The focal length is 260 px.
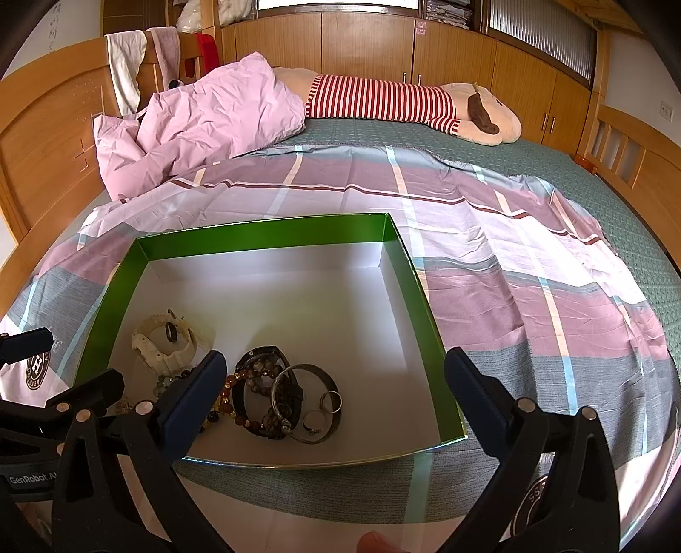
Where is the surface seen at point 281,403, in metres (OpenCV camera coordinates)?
(-0.037, 0.086, 0.160)

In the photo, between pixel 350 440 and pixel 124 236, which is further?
pixel 124 236

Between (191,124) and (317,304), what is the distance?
1.738ft

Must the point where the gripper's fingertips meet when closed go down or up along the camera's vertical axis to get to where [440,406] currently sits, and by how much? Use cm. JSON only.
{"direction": "down", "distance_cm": 4.5}

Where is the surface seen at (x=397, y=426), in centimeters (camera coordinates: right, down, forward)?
(4.6, 11.5, 17.4)

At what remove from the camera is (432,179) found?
45.7 centimetres

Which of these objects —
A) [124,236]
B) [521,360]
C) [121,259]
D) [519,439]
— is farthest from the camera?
[124,236]

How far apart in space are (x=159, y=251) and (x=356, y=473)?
0.925ft

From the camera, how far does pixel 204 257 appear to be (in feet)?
0.829

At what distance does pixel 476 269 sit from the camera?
0.938ft

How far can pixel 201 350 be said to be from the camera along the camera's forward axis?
0.704 feet

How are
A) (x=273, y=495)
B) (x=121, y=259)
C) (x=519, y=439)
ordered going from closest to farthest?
(x=519, y=439)
(x=273, y=495)
(x=121, y=259)

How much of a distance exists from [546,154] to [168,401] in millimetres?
1341

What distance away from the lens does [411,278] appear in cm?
19.4

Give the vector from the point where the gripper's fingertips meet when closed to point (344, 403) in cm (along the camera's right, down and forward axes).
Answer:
(0.5, 6.3, 6.0)

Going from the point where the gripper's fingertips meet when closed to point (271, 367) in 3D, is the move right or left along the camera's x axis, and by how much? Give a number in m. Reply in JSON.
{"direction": "left", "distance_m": 0.050}

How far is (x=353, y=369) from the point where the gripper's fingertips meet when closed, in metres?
0.092

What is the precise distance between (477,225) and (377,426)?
301 millimetres

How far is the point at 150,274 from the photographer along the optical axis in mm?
244

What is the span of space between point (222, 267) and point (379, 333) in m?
0.176

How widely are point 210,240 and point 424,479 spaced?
284 millimetres

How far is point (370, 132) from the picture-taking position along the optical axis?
67.3 cm

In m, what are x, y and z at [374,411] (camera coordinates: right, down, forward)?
(0.029, 0.105, 0.185)

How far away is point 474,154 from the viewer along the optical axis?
1.992 feet

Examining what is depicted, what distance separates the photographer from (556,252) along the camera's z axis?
312mm

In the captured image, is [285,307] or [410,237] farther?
[410,237]

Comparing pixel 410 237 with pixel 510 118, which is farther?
pixel 510 118
